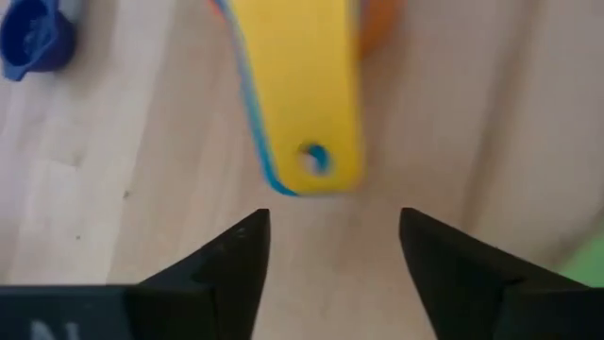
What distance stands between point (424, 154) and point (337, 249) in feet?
0.200

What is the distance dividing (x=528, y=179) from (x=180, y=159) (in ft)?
0.582

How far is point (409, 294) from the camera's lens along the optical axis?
0.454ft

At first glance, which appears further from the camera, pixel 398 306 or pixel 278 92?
pixel 398 306

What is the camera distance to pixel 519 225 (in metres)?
0.127

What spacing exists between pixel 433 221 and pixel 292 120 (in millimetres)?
55

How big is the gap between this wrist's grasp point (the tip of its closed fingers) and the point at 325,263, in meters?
0.049

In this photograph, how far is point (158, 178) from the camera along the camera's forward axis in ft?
0.614

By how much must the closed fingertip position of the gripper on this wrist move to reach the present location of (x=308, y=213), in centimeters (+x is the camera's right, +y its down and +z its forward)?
(-0.8, 0.2, 4.6)

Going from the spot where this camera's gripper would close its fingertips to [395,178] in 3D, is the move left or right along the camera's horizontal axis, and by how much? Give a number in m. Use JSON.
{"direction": "right", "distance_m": 0.033}

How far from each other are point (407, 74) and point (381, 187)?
0.181 feet

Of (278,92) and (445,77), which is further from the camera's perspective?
(445,77)

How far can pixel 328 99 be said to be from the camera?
9.9 centimetres

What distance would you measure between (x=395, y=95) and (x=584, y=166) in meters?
0.080

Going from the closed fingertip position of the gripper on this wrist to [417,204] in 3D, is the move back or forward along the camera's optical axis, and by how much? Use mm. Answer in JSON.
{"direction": "forward", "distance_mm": 30}

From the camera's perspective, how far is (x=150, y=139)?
191mm

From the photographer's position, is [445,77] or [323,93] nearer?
[323,93]

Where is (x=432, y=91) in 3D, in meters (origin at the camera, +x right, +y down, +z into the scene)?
(0.059, -0.038, 0.141)

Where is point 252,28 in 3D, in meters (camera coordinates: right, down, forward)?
(-0.017, -0.047, 0.100)

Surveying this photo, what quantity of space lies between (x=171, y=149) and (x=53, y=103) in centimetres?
11.5

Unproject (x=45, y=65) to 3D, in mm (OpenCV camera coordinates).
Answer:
(-180, -75, 211)

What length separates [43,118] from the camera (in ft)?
0.733

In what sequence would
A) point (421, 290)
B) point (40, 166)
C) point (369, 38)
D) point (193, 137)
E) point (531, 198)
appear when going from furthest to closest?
point (40, 166) > point (193, 137) > point (369, 38) > point (531, 198) > point (421, 290)

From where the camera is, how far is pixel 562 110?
12.4 centimetres

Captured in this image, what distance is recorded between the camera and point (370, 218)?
146mm

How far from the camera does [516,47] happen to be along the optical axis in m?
0.131

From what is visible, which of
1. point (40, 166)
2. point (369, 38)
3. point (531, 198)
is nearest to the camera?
point (531, 198)
